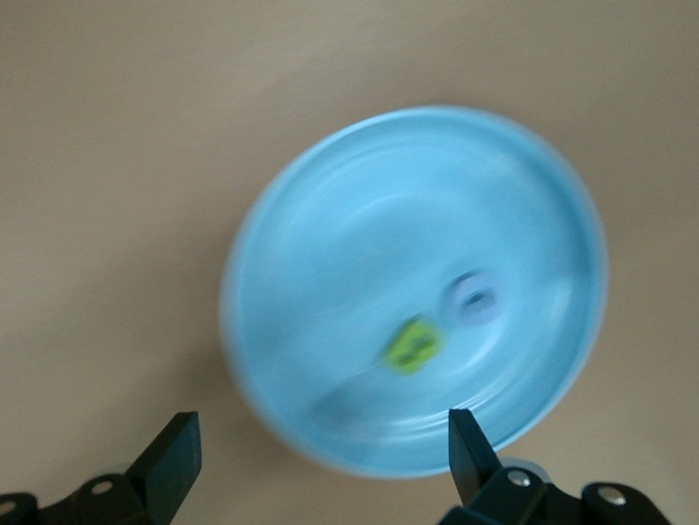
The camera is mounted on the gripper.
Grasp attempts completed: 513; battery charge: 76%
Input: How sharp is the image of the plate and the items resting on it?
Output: Noticeably blurred
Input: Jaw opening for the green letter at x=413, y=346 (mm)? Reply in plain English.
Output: About 32 millimeters.
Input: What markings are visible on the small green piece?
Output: Dark spots
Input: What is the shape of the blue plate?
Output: The blue plate is round.
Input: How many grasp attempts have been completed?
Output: A total of 513 grasp attempts have been completed.
